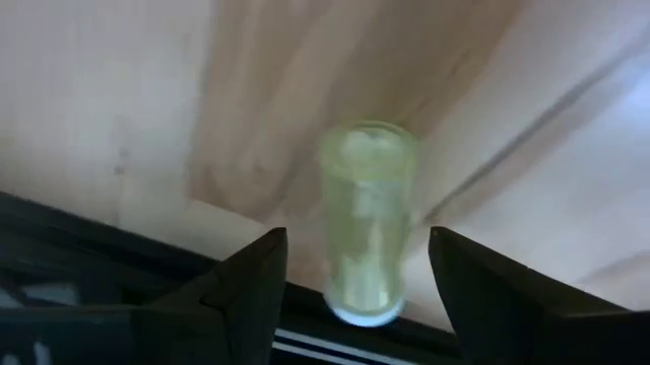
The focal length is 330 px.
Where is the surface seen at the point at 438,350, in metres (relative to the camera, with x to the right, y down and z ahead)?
(0.053, 0.079, 0.157)

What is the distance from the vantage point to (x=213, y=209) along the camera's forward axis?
110 mm

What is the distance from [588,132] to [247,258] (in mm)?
91

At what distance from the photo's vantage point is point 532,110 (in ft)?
0.258

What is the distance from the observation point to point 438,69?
7.3cm

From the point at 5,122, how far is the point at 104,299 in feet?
0.205

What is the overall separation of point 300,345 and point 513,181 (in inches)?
4.16

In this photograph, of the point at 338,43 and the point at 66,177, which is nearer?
the point at 338,43

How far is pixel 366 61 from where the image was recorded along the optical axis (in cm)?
7.3

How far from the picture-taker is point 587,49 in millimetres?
68

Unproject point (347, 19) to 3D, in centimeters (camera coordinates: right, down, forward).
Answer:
(0.4, -3.4, 6.7)

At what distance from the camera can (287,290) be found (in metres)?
0.138

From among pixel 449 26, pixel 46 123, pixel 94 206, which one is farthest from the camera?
pixel 94 206

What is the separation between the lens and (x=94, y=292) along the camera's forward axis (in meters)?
0.112

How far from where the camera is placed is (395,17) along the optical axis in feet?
0.217

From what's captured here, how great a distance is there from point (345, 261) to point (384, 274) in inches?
0.59

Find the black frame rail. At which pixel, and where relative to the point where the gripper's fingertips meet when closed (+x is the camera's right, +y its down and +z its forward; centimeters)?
(122,294), offset (-8.2, 1.9, 0.4)

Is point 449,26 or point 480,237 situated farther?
point 480,237

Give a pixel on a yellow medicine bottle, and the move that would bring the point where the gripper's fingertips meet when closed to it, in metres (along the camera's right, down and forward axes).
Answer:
[366, 218], offset (0.001, -0.009, -0.011)
